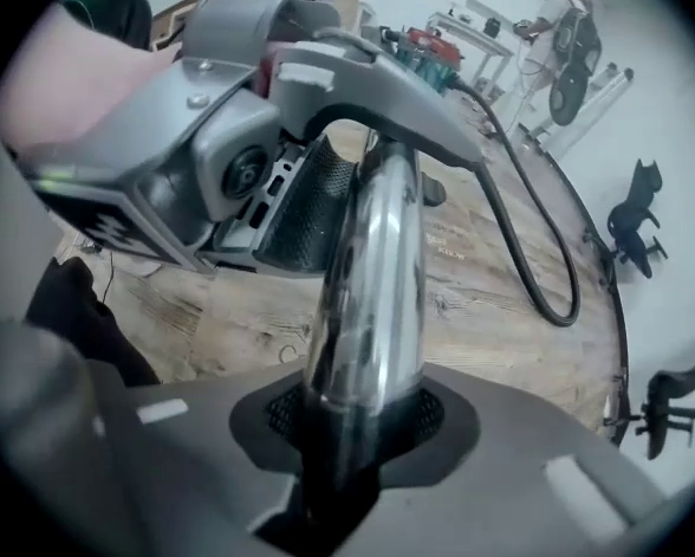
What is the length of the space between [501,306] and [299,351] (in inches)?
20.89

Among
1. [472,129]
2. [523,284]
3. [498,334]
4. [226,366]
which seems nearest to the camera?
[226,366]

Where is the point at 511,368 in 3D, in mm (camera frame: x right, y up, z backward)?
(431, -248, -341)

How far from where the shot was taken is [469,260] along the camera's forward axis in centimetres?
43.5

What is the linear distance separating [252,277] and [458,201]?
652 millimetres

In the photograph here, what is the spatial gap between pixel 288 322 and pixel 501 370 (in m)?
0.526

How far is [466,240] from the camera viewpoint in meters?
0.458

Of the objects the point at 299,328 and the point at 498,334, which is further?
the point at 498,334

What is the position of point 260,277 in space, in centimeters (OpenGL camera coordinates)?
(-17.8, 0.1, -34.8)

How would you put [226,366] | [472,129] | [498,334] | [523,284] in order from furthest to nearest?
[472,129] > [523,284] > [498,334] > [226,366]

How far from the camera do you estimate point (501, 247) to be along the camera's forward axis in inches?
18.74

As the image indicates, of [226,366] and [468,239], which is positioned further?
[468,239]

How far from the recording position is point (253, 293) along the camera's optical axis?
336mm

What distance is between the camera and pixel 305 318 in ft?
1.097

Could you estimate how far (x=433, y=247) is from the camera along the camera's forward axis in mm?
430

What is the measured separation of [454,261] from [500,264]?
19.9 centimetres

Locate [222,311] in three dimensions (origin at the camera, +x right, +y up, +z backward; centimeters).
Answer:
(-24.7, -6.7, -31.5)

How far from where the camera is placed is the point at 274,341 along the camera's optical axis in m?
0.314

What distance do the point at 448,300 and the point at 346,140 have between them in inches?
24.64

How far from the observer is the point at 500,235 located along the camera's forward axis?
19.51 inches

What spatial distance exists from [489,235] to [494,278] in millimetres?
162

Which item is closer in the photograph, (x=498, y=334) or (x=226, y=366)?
(x=226, y=366)

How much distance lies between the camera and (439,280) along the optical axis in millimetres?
400
